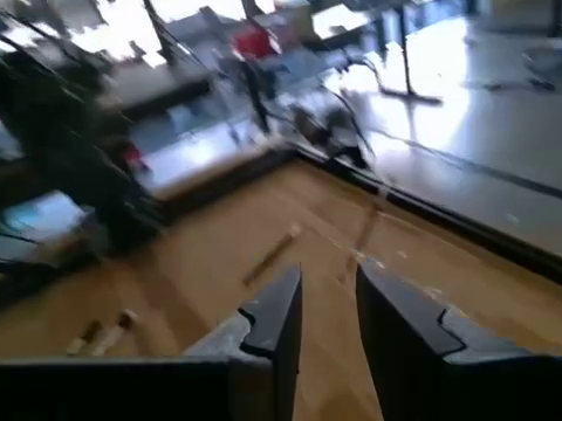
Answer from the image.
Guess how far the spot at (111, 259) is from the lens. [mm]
669mm
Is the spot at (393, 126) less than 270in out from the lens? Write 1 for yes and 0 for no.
1
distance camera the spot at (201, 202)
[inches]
29.2in
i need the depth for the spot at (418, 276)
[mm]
443mm
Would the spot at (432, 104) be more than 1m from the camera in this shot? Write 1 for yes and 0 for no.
1
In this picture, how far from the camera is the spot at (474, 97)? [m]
2.899m
